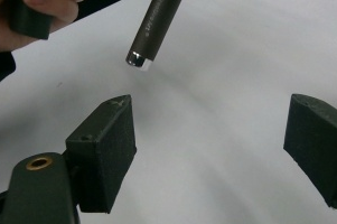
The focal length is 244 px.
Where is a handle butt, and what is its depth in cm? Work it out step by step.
Location: (29, 21)
Edges: (26, 34), (36, 13)
Span in pixels = sqrt((36 - 26)^2 + (34 - 13)^2) = 23 px
True span: about 1.7 cm
Distance = focal length * true span / span in pixels = 244 * 1.7 / 23 = 18.0 cm
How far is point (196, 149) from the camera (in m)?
0.198
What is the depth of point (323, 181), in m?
0.085
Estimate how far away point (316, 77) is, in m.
0.226
